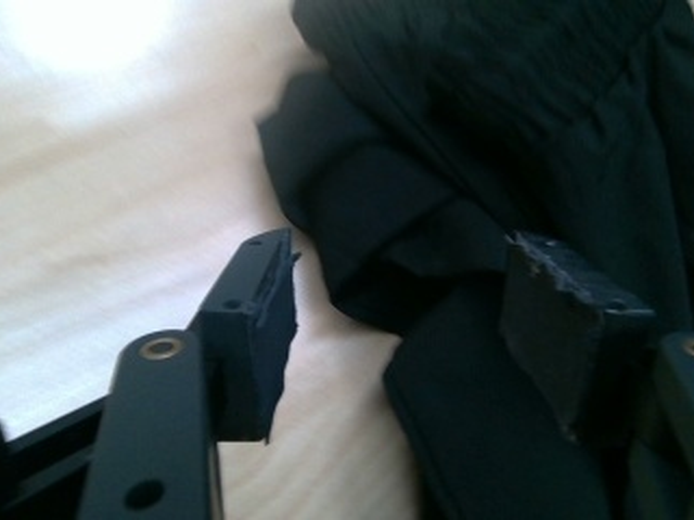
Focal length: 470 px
Question: Which is closer: the point at (x=194, y=386), the garment at (x=545, y=163)? Reply in plain English.
Answer: From the camera's viewpoint, the closer of the point at (x=194, y=386) and the garment at (x=545, y=163) is the point at (x=194, y=386).

Question: Please report the distance between the lens and the point at (x=319, y=202). Reply in plain English.
Answer: From where the picture was taken, the point at (x=319, y=202) is about 175 millimeters away.

Question: How far apart are the point at (x=272, y=48) and the garment at (x=545, y=163) in real space, point to point? Reply in plain English.
Answer: Between the point at (x=272, y=48) and the garment at (x=545, y=163), the distance is 155 millimeters.

